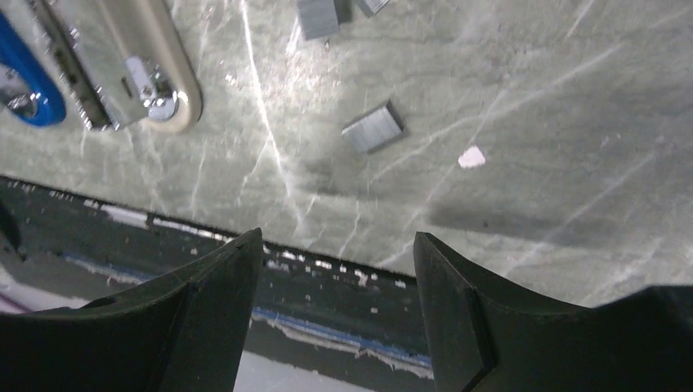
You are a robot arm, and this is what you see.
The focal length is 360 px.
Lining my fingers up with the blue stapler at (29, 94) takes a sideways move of 6.1 in left.
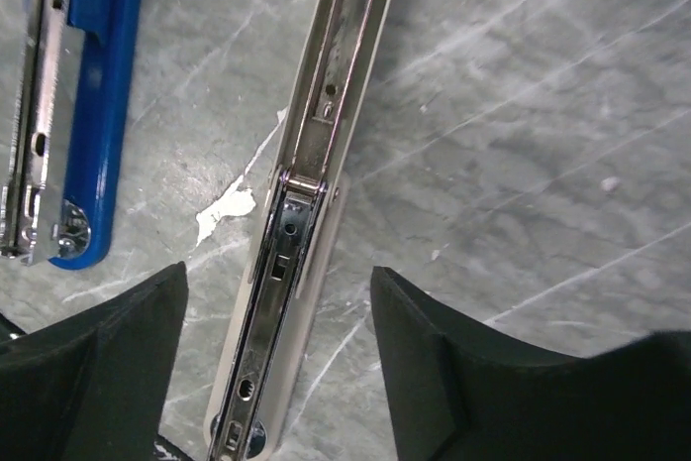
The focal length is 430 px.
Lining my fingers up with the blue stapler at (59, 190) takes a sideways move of 3.6 in left.
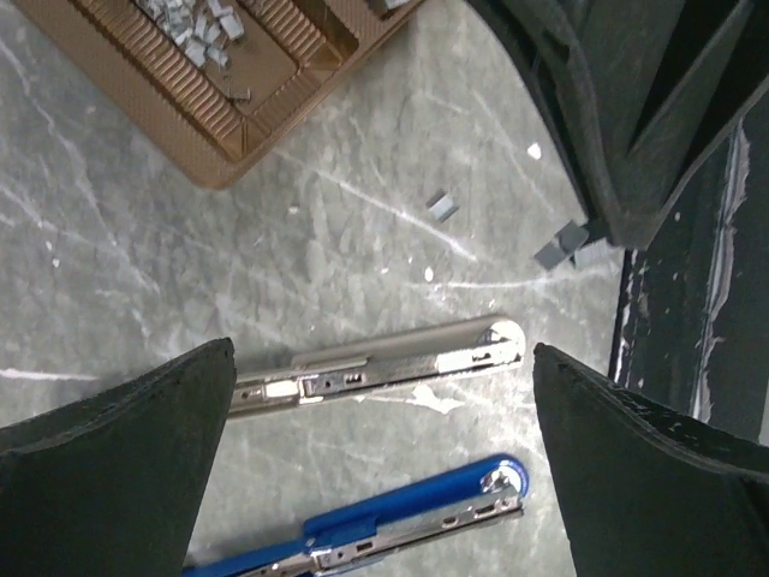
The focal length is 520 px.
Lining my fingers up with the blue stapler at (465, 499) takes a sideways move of 1.9 in right.
